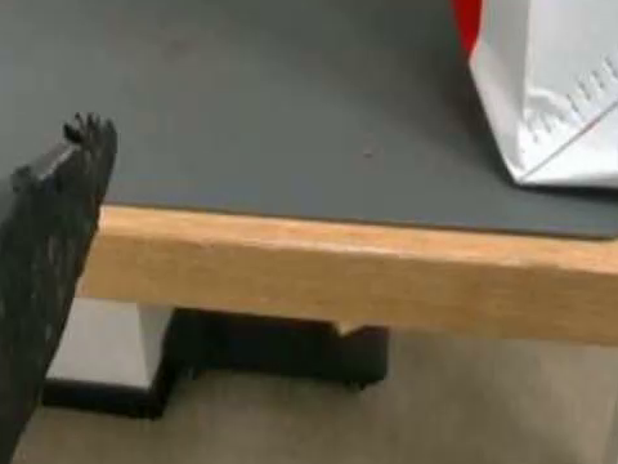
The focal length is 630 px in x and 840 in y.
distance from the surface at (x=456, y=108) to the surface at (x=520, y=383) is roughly 42.2 in
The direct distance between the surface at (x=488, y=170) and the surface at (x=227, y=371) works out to 43.7 in.
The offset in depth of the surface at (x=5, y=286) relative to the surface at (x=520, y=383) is -46.3 in.
